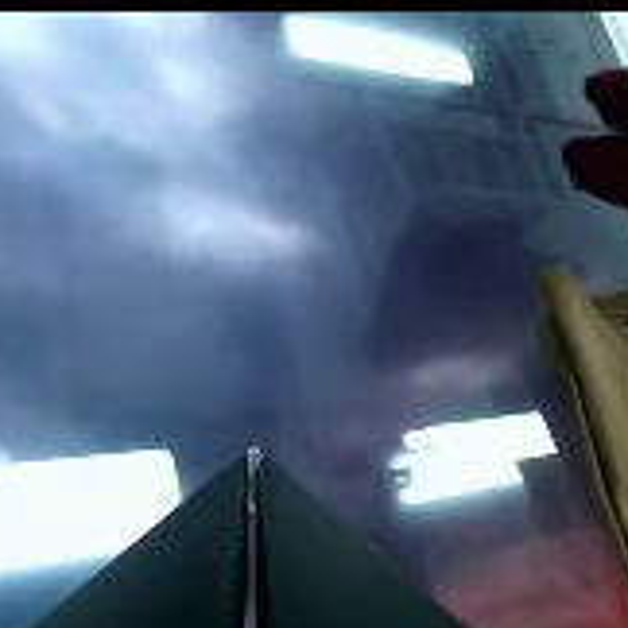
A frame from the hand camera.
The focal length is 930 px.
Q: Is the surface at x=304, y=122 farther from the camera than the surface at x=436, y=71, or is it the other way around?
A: surface at x=436, y=71
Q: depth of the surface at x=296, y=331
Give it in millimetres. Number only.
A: 701
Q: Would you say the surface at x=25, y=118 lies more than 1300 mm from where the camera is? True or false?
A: false
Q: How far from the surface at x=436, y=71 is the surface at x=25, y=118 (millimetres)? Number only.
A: 459
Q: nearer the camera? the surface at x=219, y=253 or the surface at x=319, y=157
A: surface at x=219, y=253
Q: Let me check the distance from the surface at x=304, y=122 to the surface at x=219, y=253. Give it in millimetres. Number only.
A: 176
